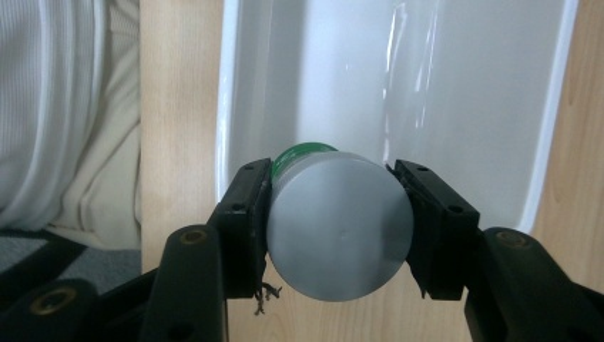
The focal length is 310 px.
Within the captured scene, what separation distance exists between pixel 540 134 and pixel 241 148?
0.29m

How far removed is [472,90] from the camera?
0.29m

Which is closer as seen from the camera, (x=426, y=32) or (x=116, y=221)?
(x=426, y=32)

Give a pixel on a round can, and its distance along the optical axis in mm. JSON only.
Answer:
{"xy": [341, 227], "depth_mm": 83}

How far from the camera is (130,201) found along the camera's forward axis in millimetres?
327

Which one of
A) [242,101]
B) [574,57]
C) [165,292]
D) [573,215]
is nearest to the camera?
[165,292]

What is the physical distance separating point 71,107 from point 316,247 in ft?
0.99

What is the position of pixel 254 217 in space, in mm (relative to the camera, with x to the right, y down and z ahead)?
(-12, 11, 76)

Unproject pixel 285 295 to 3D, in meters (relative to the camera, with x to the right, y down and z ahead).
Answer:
(-0.016, 0.124, 0.307)

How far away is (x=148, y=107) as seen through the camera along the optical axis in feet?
0.89

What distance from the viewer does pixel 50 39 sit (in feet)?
0.85

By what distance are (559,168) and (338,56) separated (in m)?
0.25

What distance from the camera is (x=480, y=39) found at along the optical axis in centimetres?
28.1

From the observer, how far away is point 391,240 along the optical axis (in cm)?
8.5

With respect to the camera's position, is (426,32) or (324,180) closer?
(324,180)

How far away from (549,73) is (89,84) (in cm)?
43.2

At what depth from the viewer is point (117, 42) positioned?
0.961 ft

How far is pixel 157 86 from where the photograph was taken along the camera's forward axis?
0.880 feet
